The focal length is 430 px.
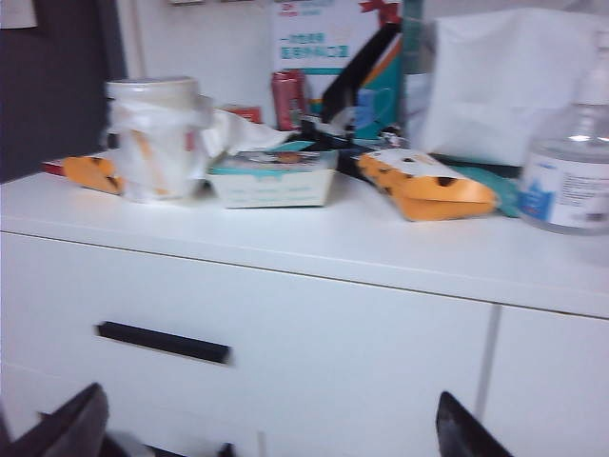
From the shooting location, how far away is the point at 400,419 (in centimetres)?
38.3

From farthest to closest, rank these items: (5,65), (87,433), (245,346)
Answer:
(5,65)
(245,346)
(87,433)

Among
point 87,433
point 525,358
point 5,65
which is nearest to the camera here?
point 87,433

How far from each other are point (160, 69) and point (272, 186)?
84.4 centimetres

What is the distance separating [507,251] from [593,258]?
6.2 cm

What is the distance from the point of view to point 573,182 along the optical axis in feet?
1.189

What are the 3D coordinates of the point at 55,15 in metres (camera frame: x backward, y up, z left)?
(-1.020, 0.498, 0.600)

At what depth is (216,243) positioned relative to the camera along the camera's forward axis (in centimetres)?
38.2

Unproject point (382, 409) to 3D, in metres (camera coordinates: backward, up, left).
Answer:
(-0.385, -0.162, -0.064)

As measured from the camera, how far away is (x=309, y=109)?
31.68 inches

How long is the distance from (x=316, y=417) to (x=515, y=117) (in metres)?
0.389

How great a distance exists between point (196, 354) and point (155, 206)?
165 mm

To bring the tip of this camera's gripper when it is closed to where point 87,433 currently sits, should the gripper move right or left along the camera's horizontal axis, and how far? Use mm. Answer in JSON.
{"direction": "left", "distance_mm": 33}

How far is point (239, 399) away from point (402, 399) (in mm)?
166

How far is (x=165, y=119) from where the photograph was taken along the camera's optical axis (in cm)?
43.2

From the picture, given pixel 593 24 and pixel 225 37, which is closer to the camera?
pixel 593 24

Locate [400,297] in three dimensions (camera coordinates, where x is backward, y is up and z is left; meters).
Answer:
(-0.340, -0.055, -0.071)

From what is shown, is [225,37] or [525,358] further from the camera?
[225,37]

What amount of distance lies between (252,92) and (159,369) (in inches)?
30.21

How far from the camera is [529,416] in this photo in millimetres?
342

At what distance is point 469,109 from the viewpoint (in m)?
0.496

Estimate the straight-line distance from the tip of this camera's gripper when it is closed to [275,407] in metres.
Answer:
0.361

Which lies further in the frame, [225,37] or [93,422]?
[225,37]

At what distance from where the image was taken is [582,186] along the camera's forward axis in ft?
1.182

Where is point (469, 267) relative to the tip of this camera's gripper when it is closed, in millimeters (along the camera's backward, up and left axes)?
(-234, 7, -130)

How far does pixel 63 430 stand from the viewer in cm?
7.8

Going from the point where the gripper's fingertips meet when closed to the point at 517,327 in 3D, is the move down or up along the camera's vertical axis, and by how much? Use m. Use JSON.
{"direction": "down", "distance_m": 0.037}
